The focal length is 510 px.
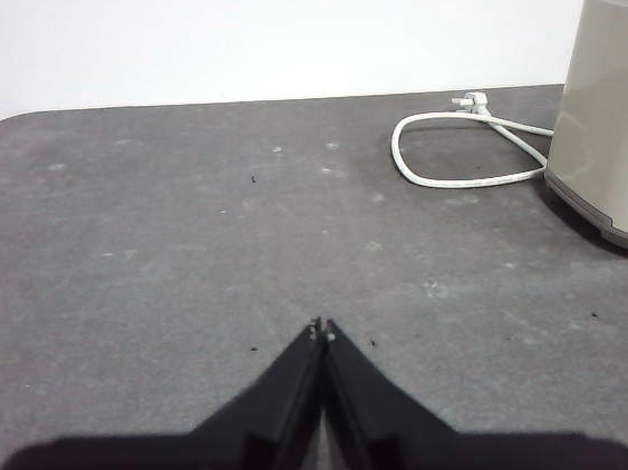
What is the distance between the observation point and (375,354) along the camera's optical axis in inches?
11.95

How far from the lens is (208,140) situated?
0.620m

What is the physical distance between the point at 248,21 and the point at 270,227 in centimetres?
39.8

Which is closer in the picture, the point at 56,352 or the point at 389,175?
the point at 56,352

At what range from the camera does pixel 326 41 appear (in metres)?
0.730

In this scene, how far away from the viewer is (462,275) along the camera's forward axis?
1.208ft

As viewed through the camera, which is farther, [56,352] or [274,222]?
[274,222]

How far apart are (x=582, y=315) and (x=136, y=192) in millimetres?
401

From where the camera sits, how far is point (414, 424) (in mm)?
81

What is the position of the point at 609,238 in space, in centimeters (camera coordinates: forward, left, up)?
(38.2, -22.3, -0.3)

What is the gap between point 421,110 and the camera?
0.696 meters

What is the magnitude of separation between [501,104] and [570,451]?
733mm

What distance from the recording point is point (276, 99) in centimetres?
76.3

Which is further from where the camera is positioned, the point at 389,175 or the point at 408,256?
the point at 389,175

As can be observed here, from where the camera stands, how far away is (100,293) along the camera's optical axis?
0.363 m

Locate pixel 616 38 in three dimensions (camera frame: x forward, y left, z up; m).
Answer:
(0.346, -0.208, 0.136)

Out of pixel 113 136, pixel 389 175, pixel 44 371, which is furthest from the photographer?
pixel 113 136

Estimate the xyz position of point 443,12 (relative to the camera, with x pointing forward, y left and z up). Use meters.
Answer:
(0.727, -0.186, 0.320)

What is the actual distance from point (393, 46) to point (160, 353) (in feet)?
1.958

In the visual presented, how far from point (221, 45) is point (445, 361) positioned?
22.83 inches

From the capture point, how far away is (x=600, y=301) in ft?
1.108

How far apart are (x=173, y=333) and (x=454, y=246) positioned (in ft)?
0.728

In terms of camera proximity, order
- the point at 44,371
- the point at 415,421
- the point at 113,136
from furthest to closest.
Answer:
the point at 113,136 > the point at 44,371 > the point at 415,421
